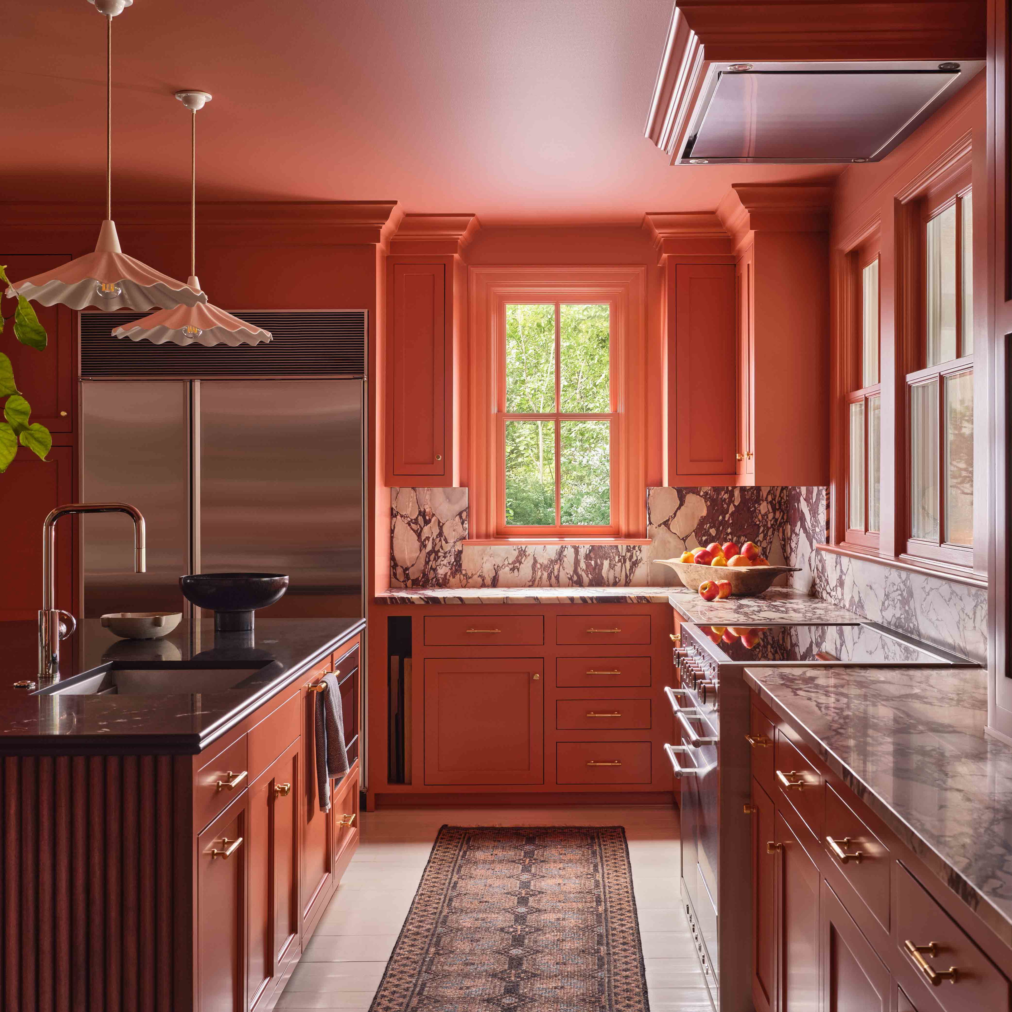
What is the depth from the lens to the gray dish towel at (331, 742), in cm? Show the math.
Opposite edges: (327, 673), (330, 808)
True span parallel to the image plane ≈ 38.7 cm
Span in the image = √((330 − 327)² + (808 − 673)²) = 135 px
Focal length ≈ 900 px
Depth = focal length × true span ÷ span in the image = 900 × 38.7 ÷ 135 = 258.0 cm
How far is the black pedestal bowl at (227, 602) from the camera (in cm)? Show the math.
Opposite edges: (179, 585), (288, 585)
True span parallel to the image plane ≈ 32.7 cm
Span in the image = 288 − 179 = 109 px
Depth = focal length × true span ÷ span in the image = 900 × 32.7 ÷ 109 = 270.0 cm
